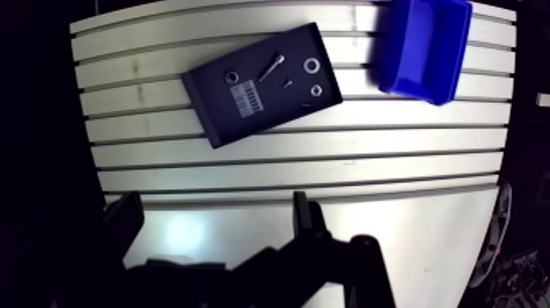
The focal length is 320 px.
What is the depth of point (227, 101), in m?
0.471
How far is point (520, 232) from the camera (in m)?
1.726
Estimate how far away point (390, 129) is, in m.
0.495
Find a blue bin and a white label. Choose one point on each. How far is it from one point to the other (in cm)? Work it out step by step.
Blue bin: pixel (428, 24), depth ~ 42.3 cm
White label: pixel (243, 91), depth ~ 46.5 cm
Offset across the image ~ 31.5 cm
Depth offset = 46.5 - 42.3 = 4.2 cm
Straight-line distance = sqrt(offset across the image**2 + depth offset**2) = sqrt(31.5**2 + 4.2**2) = 31.8 cm
